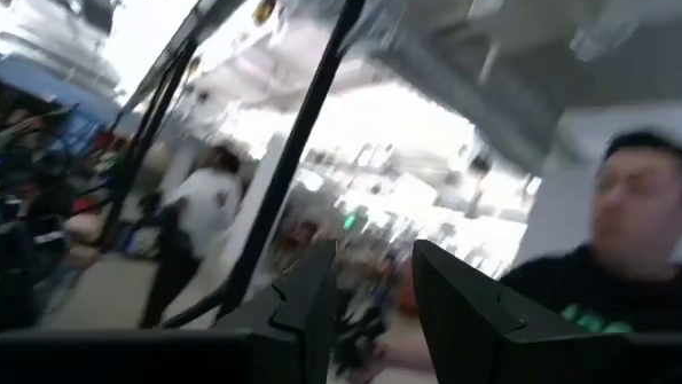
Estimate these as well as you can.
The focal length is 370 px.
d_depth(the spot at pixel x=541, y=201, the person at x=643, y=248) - 2.3 meters
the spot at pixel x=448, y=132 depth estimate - 3.7 meters
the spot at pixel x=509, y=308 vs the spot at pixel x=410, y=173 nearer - the spot at pixel x=509, y=308
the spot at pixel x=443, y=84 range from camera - 2.8 meters
